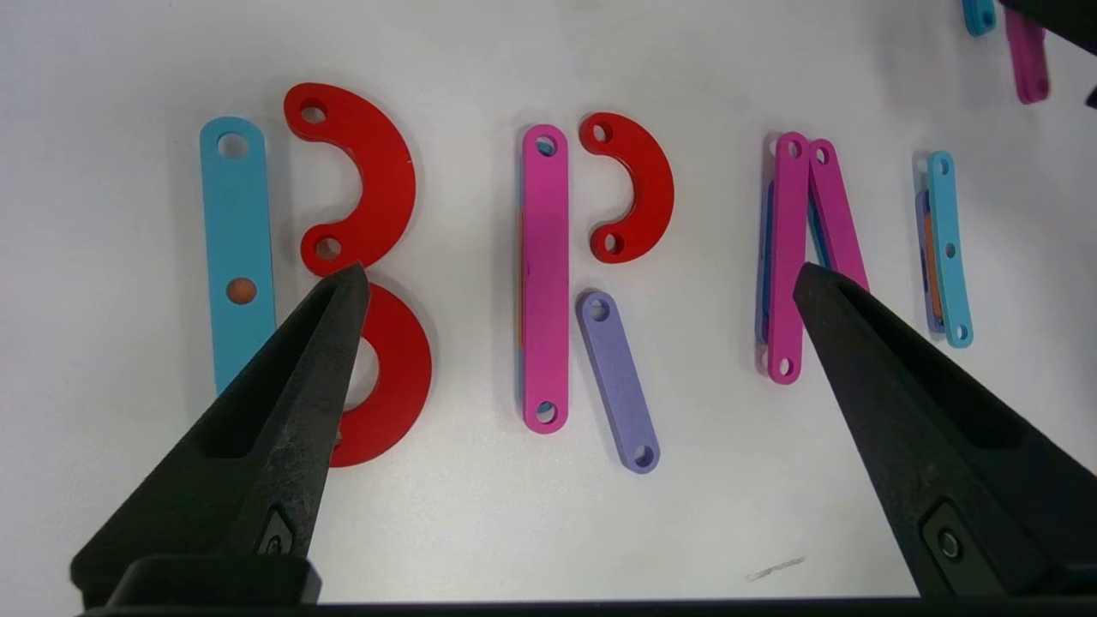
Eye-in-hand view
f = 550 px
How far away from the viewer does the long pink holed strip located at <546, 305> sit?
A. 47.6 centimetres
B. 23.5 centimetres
B
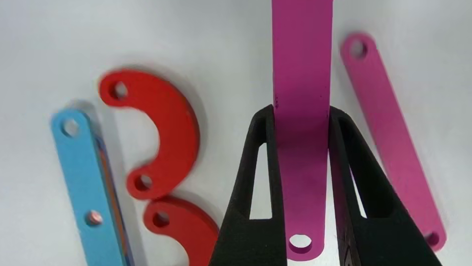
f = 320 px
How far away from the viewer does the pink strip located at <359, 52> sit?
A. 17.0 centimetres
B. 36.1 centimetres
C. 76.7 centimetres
A
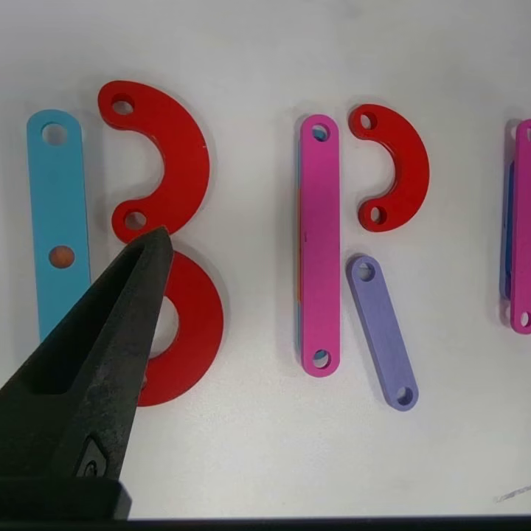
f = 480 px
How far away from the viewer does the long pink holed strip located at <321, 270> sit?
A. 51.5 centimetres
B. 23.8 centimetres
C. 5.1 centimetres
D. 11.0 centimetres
B
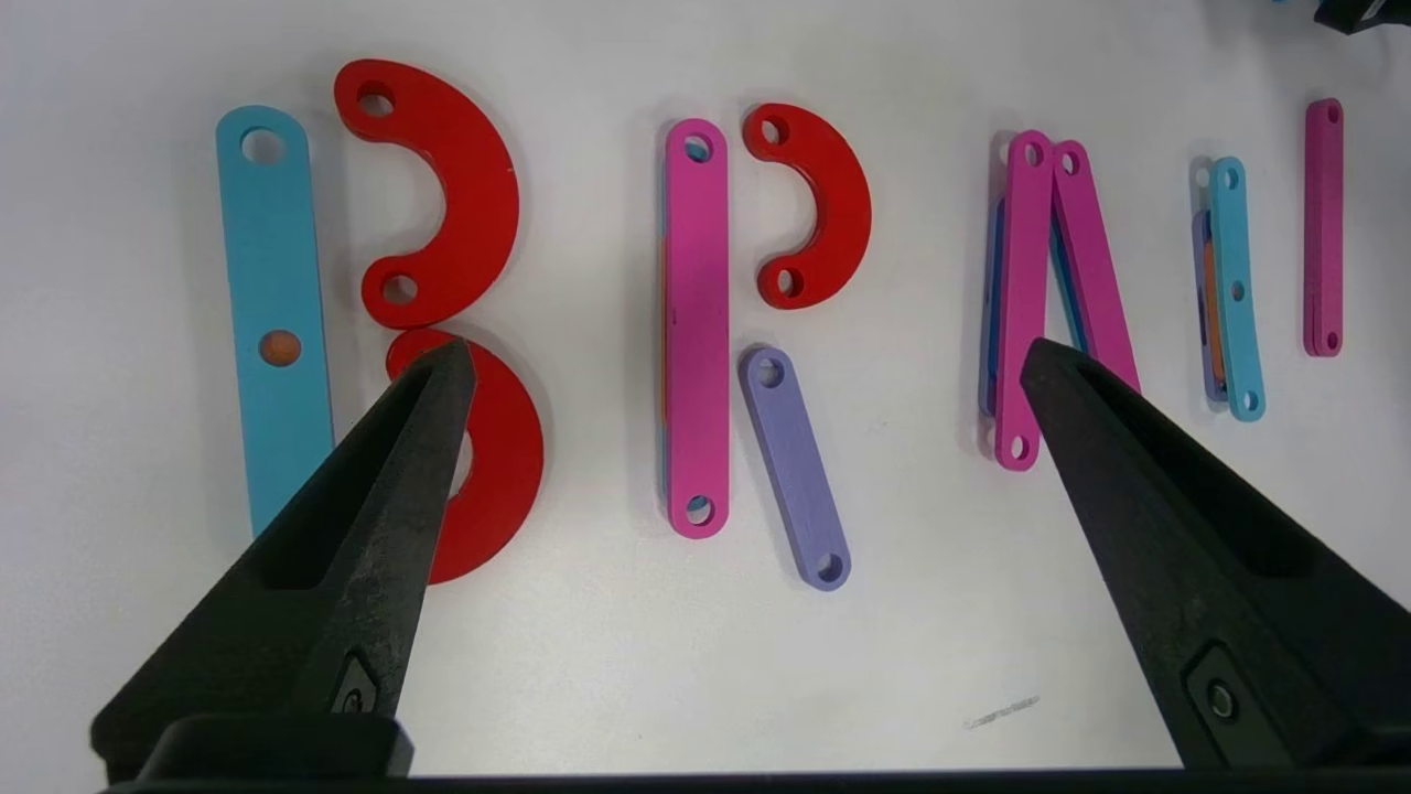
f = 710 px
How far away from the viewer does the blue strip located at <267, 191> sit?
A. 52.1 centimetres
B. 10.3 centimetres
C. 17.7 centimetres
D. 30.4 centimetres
C
